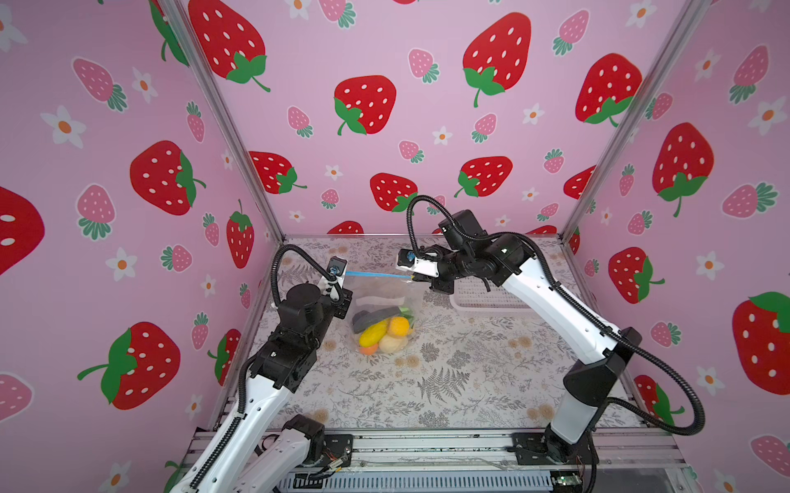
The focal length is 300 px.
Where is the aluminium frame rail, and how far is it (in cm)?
(382, 463), 74.3 cm
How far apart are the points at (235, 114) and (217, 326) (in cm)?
62.6
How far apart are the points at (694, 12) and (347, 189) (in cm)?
102.7
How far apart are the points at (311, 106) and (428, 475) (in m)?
1.05
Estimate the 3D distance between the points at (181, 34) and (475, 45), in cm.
71.8
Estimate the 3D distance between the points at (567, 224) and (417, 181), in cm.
64.6
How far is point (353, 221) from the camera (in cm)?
122.7
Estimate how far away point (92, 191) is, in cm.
53.0
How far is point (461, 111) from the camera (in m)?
0.90
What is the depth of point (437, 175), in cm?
106.9
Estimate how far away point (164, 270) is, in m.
0.69
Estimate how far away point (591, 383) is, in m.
0.47
